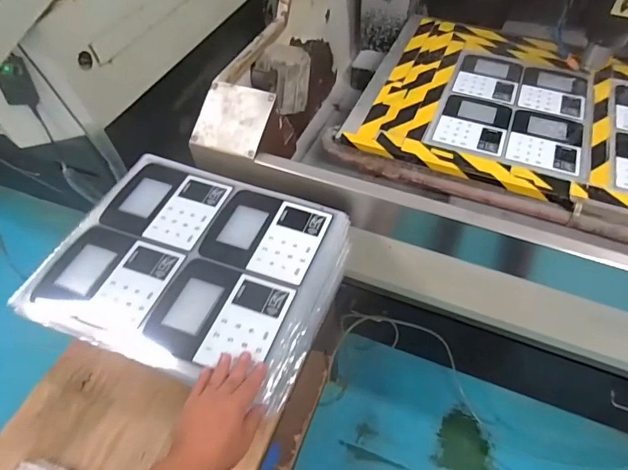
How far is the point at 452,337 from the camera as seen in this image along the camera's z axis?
121.2 cm

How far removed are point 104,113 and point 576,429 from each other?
181.0 centimetres

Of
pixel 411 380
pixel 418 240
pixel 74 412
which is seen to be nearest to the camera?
pixel 74 412

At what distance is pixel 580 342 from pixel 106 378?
41.99 inches

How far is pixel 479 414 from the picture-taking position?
1274 millimetres

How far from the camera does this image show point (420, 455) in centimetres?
125.6

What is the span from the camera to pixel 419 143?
2.786 feet

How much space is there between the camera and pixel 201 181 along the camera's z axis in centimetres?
77.3

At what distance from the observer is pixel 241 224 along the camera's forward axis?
28.06 inches

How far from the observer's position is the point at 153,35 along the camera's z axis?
4.645 feet

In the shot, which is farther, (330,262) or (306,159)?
(306,159)

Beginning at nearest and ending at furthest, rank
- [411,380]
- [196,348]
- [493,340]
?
[196,348], [493,340], [411,380]

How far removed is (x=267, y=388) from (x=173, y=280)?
0.733 ft

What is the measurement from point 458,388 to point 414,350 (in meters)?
0.195

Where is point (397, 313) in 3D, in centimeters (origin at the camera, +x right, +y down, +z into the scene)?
(25.8, 24.0, 125.7)

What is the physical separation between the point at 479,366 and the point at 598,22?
3.007 feet

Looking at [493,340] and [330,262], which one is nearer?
[330,262]

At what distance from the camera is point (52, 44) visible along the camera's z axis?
1.114 m

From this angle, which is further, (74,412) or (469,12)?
(469,12)

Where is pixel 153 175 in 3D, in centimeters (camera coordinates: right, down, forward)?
(-29.5, -11.0, 80.7)

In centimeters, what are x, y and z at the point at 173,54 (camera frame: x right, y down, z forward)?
(-48.6, -63.2, 150.8)

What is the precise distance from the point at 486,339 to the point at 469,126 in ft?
2.081

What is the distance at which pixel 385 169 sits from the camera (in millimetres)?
865
